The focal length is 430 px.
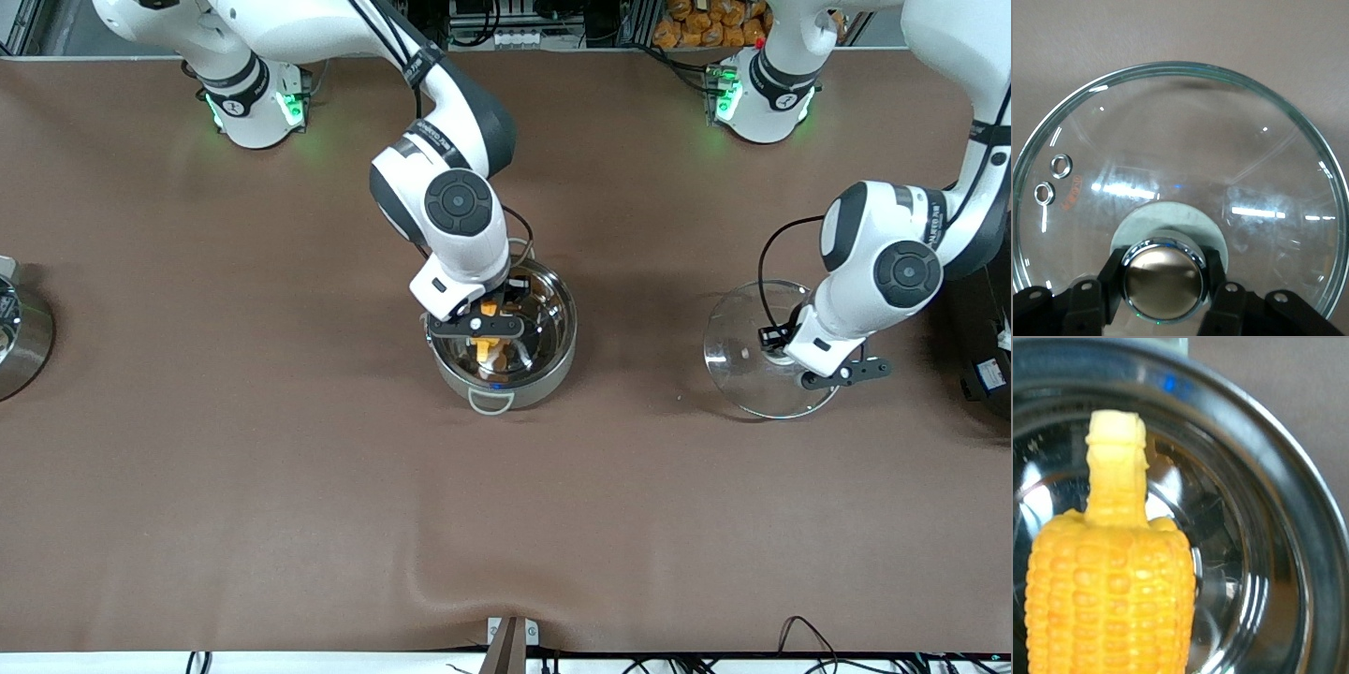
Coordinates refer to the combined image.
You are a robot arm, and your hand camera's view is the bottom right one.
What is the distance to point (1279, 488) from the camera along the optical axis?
0.525ft

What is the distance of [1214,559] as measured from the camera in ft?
0.776

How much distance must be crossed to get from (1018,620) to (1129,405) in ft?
0.470

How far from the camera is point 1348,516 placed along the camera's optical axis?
308mm

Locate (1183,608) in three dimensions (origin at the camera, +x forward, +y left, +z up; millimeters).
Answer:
(115, 0, -28)

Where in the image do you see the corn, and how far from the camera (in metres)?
(1109, 638), 0.105 metres

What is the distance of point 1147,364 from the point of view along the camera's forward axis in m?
0.157

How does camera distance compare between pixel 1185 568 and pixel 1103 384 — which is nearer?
pixel 1185 568

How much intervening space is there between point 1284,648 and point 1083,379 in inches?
5.88

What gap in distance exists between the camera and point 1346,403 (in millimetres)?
296

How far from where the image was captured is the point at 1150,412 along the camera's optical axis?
16.5 centimetres

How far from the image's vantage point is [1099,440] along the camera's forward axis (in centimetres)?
12.2

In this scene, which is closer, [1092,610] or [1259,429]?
[1092,610]

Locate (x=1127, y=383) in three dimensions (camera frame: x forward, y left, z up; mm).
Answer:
(165, 21, 46)

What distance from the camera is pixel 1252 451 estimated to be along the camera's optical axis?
154mm

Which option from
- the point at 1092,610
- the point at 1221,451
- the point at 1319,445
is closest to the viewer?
the point at 1092,610

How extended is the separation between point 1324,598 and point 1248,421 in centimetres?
8.5

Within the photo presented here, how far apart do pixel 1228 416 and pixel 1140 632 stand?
81mm
